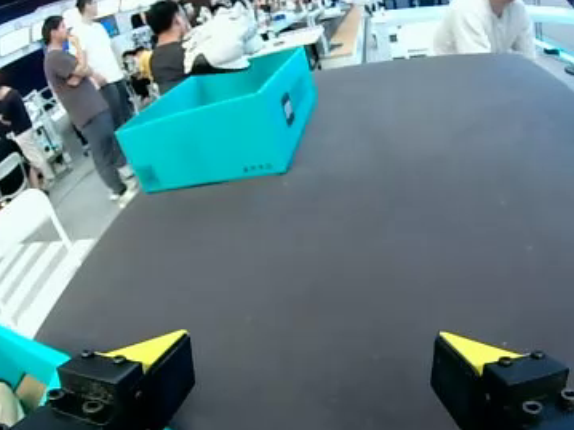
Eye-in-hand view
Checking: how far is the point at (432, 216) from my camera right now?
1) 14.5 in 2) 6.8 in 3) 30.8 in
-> 1
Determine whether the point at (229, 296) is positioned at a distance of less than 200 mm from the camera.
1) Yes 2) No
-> 2
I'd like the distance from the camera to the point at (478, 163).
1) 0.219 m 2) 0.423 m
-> 2
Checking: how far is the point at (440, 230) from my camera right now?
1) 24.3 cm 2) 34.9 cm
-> 2
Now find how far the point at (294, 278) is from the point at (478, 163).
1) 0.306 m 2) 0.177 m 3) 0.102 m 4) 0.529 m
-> 1
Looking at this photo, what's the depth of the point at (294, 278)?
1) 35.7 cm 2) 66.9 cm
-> 1
